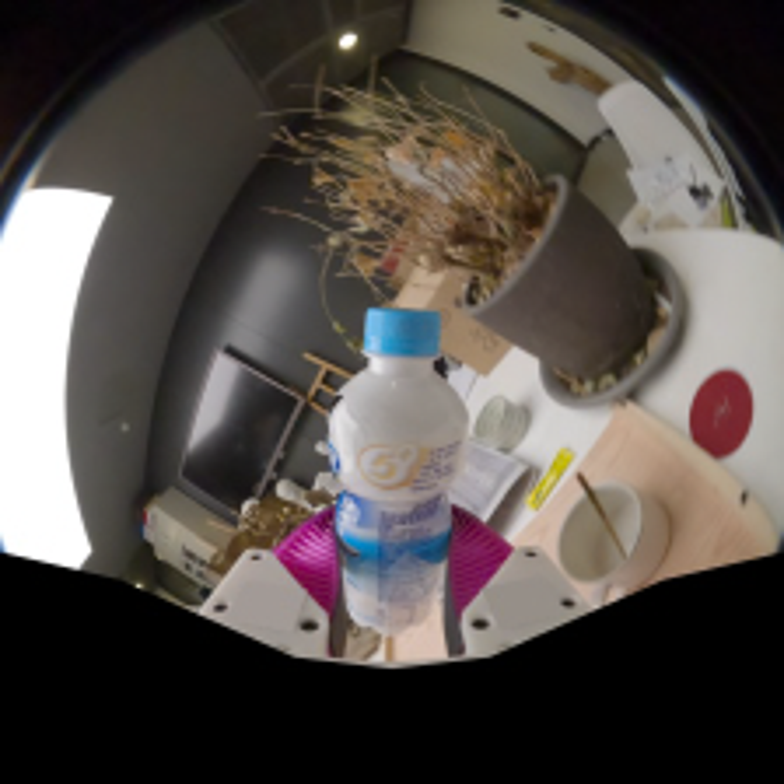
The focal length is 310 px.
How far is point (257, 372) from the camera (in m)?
2.323
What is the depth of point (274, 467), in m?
2.612
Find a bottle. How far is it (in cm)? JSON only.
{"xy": [397, 435], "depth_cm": 9.9}
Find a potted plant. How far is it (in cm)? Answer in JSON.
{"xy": [428, 208], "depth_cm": 32.7}
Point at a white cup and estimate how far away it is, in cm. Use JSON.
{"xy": [589, 554], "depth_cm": 20.3}
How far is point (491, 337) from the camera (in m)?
0.646
